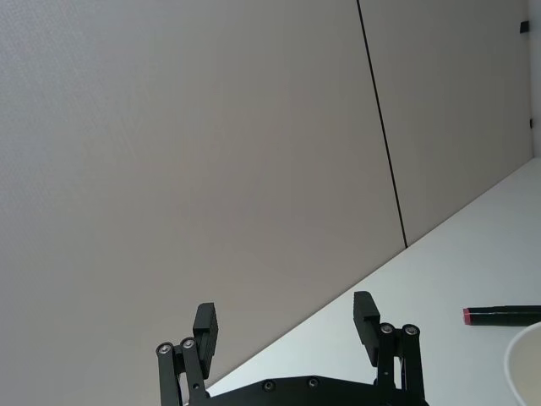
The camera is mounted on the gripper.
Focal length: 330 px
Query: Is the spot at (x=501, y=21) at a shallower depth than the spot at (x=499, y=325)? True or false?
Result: false
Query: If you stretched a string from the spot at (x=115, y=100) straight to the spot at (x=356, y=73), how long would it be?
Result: 290mm
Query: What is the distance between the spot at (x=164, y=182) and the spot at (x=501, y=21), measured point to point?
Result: 636mm
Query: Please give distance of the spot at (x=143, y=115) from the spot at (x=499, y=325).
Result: 400mm
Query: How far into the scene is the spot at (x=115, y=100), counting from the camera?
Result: 292mm
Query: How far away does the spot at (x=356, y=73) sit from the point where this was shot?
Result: 426mm
